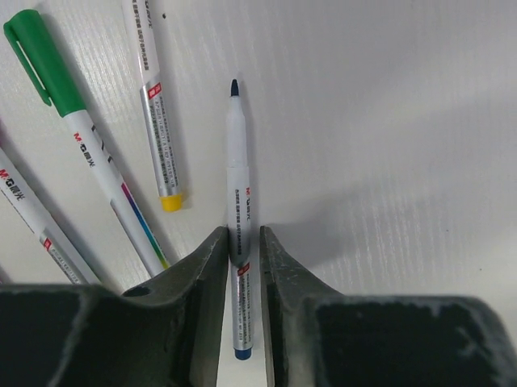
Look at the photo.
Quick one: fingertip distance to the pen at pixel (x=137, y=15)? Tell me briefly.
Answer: approx 105 mm
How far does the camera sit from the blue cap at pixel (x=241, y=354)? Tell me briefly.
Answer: Around 164 mm.
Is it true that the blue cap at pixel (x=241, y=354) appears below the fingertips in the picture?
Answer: Yes.
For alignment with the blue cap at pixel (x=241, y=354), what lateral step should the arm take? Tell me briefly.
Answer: Just about 9 mm left.
